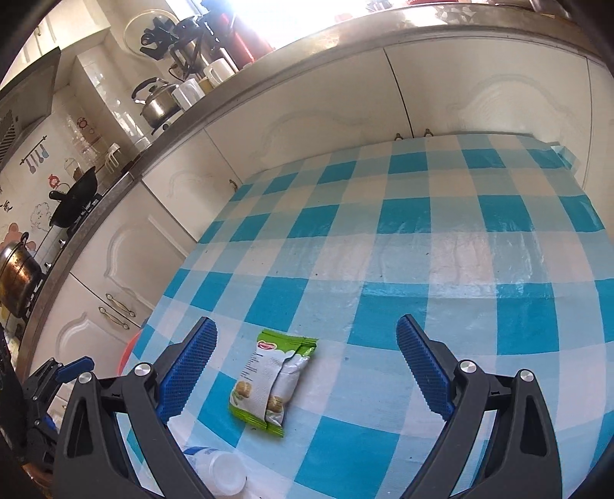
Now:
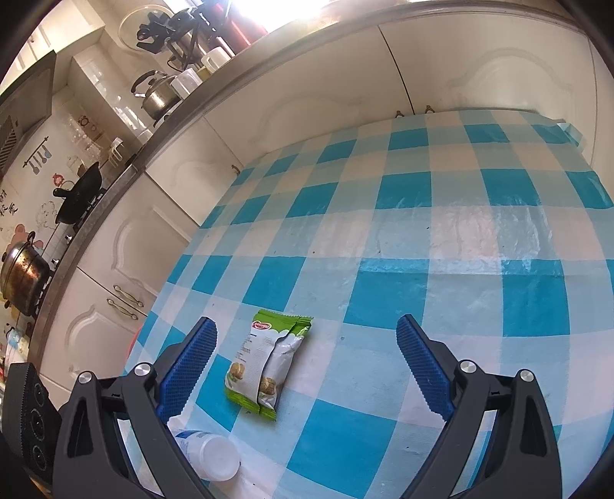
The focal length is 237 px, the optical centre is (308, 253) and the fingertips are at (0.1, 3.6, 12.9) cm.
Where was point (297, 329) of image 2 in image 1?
[302, 350]
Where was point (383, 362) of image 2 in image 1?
[387, 380]
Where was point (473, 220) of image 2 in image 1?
[470, 246]
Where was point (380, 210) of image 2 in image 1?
[381, 234]
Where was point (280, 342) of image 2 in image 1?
[287, 362]
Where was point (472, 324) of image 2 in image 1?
[469, 343]
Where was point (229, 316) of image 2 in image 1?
[231, 333]
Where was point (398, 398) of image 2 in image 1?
[402, 412]
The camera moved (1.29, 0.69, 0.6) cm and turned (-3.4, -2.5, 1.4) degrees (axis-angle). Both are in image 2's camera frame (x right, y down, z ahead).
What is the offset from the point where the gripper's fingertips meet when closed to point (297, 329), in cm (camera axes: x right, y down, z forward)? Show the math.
Same point in image 1: (302, 350)
Lens distortion: small
With the camera's turn undone = (302, 350) rotated by (3.4, 2.5, -1.4) degrees = (315, 334)
Parallax in x = 315 - 297 = 18 px
Pixels from centre = 315 - 308 = 7 px
Depth = (focal length * move right - pixels from centre * move ahead) / parallax = (237 * 1.29 - 7 * 0.6) / 18 = (305.73 - 4.2) / 18 = 301.53 / 18 = 16.8 cm
Right of the camera ~ -0.8 cm
Down from the camera ~ 5.6 cm
From the fingertips = (right, down, depth) - fingertips = (-0.8, 5.6, 16.8) - (0.1, 3.6, 12.9) = (-0.9, 2.0, 3.9) cm
Between the fingers? no
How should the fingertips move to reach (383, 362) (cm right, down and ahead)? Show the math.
Same point in image 1: (387, 380)
Lens distortion: too large to triangulate
Depth by eye ~ 12.9 cm
Right of the camera ~ 4.6 cm
Down from the camera ~ 6.7 cm
From the fingertips = (right, down, depth) - fingertips = (4.6, 6.7, 12.9) - (0.1, 3.6, 12.9) = (4.5, 3.1, 0.0) cm
Between the fingers? no
